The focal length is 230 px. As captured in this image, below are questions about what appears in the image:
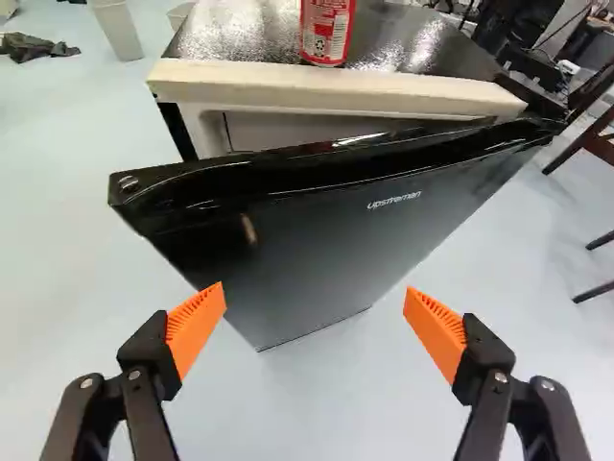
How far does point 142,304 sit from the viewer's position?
84.3cm

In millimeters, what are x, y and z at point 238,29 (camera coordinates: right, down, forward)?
(-109, -296, 317)

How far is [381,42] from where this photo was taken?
33.5 centimetres

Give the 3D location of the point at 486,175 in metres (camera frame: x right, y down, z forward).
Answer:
(0.215, -0.082, 0.287)

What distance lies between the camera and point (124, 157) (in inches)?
48.70

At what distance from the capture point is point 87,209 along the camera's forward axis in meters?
1.03

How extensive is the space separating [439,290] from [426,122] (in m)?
0.91

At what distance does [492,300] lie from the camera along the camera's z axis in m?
1.02

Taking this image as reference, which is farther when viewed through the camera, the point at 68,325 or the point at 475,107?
the point at 68,325

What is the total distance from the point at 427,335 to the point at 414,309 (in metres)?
0.02

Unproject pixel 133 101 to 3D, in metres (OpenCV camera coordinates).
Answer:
(-1.223, -0.933, 1.516)

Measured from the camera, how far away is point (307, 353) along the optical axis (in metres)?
0.82

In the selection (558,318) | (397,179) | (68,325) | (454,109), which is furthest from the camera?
(558,318)

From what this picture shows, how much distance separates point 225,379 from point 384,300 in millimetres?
652

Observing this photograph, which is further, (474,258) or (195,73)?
(474,258)

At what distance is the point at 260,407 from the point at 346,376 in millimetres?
297

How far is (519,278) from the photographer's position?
3.593 feet

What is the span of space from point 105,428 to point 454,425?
3.310 feet

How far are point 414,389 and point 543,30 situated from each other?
255.5 cm

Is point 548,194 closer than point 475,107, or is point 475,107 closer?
point 475,107

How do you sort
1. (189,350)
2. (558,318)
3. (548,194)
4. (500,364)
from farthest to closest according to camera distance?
(548,194) > (558,318) > (189,350) > (500,364)

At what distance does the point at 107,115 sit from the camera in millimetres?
1413

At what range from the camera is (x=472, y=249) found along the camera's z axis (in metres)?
1.16
